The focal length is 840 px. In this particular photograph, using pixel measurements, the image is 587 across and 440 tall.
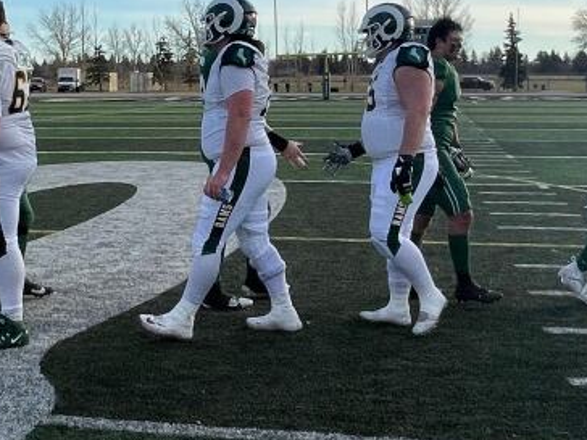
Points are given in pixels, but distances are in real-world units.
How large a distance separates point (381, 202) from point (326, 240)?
315cm

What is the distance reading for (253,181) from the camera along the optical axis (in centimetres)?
492

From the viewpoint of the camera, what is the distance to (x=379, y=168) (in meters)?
5.23

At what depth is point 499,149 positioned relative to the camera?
17726 mm

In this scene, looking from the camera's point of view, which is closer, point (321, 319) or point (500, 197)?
point (321, 319)

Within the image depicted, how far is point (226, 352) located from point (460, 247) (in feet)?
6.65

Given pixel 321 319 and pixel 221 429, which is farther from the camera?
pixel 321 319

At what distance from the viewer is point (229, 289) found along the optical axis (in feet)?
20.9

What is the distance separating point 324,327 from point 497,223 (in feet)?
14.5

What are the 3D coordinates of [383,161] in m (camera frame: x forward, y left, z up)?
(5.23, -0.56, 0.37)

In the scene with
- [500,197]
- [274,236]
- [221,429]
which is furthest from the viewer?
[500,197]

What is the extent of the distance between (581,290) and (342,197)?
530 centimetres

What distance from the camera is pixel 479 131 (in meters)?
22.7

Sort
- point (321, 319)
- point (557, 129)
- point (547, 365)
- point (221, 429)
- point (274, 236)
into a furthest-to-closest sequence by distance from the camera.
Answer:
1. point (557, 129)
2. point (274, 236)
3. point (321, 319)
4. point (547, 365)
5. point (221, 429)

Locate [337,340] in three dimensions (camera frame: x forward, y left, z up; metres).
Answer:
(5.08, -0.26, -0.70)

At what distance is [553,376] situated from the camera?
4.49 meters

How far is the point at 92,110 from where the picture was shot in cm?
3431

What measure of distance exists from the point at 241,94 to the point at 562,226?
18.0 ft

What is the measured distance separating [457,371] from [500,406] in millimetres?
514

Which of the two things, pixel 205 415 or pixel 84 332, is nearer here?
pixel 205 415

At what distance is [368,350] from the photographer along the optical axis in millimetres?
4900

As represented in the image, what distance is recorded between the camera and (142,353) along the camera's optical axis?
478 centimetres

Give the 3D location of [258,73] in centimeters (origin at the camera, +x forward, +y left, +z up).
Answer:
(482, 20, 86)
